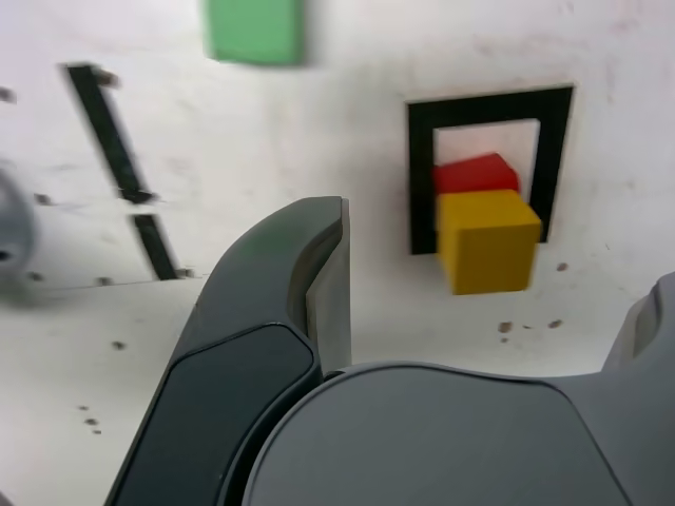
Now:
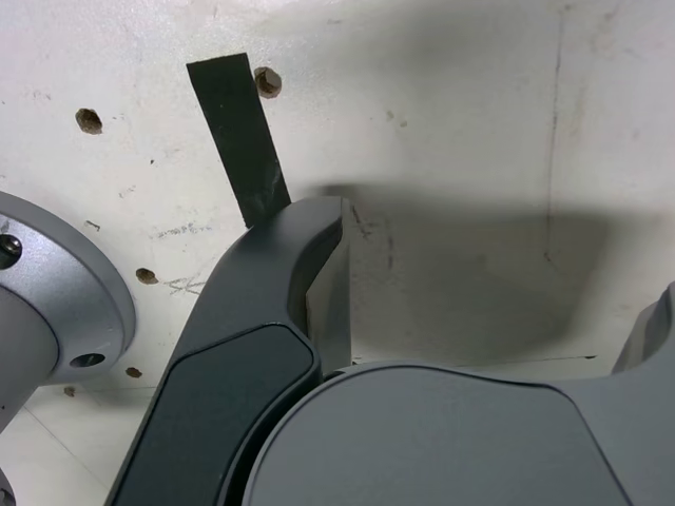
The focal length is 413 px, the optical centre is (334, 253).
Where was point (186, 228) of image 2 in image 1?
[76, 173]
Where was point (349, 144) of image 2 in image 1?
[166, 127]
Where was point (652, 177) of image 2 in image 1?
[334, 154]
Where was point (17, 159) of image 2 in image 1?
out of view
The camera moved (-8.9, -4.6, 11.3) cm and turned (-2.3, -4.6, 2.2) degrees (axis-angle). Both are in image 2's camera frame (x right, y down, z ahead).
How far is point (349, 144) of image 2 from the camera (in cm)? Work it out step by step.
Same point in image 1: (166, 127)
Lens distortion: small
Corrected for the turn = (166, 127) rotated by (2.3, 4.6, -2.2) degrees = (197, 118)
Disparity in x = 197 - 349 = -152 px
Pixels from centre = 197 - 334 = -137 px
Depth = (focal length * move right - pixels from centre * move ahead) / disparity = (413 * (-8.9) - (-137) * 11.3) / (-152) = (-3675.7 - (-1548.1)) / (-152) = -2127.6 / (-152) = 14.0 cm
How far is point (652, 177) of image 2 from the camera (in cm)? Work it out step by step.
Same point in image 1: (334, 154)
Lens distortion: small
Corrected for the turn = (334, 154) rotated by (2.3, 4.6, -2.2) degrees = (363, 135)
Disparity in x = 363 - 652 = -289 px
Pixels from centre = 363 - 334 = 29 px
Depth = (focal length * move right - pixels from centre * move ahead) / disparity = (413 * (-8.9) - 29 * 11.3) / (-289) = (-3675.7 - 327.7) / (-289) = -4003.4 / (-289) = 13.9 cm
